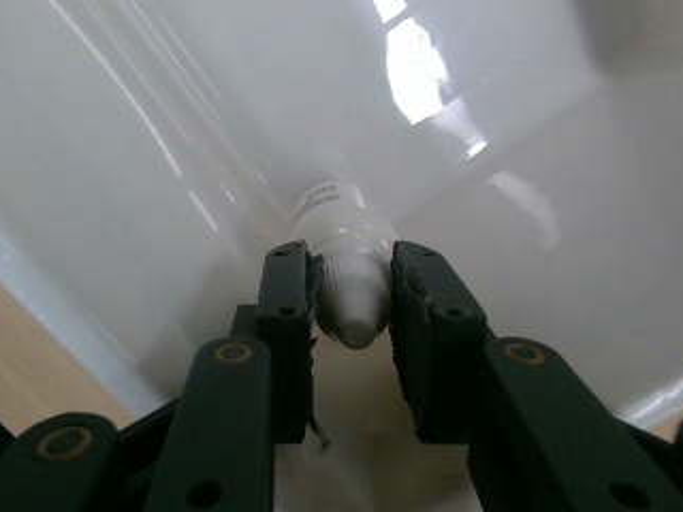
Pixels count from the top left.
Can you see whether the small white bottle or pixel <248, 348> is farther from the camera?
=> Probably the small white bottle.
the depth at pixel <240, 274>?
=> About 194 mm from the camera.
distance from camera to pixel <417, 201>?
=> 190 mm, roughly.
